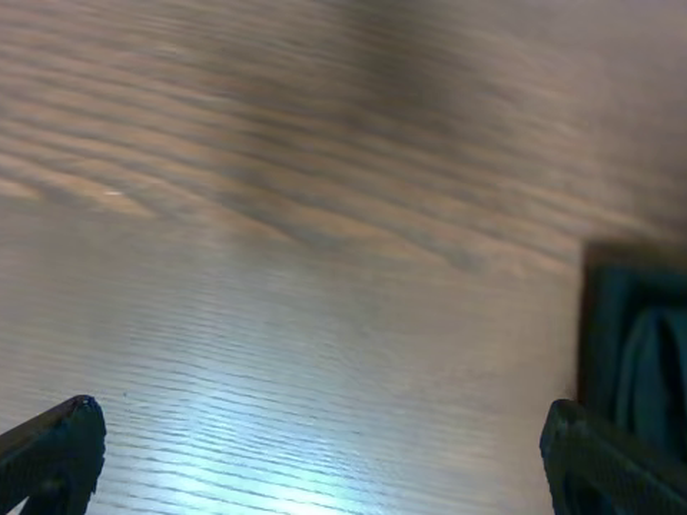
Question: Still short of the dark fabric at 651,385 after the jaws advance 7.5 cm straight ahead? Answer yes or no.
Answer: yes

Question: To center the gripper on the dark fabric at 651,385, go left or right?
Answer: It's right for the dark fabric at 651,385.

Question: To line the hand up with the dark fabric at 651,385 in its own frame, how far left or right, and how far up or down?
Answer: It's 17.4 cm right and 9.2 cm down.

